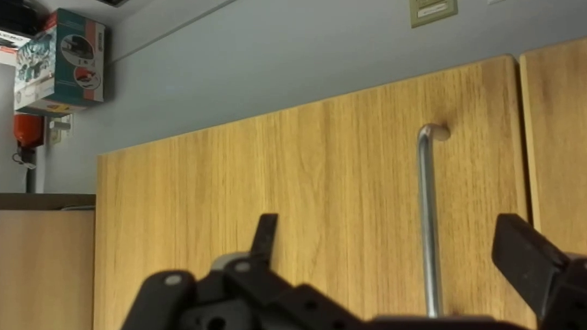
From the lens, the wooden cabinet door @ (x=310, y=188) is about 0.284 meters away.
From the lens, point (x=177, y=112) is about 1.037 meters away.
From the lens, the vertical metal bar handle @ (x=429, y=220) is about 0.197 meters away.
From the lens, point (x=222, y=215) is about 0.342 meters away.
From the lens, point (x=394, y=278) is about 0.238 meters away.
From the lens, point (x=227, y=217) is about 0.338 meters away.
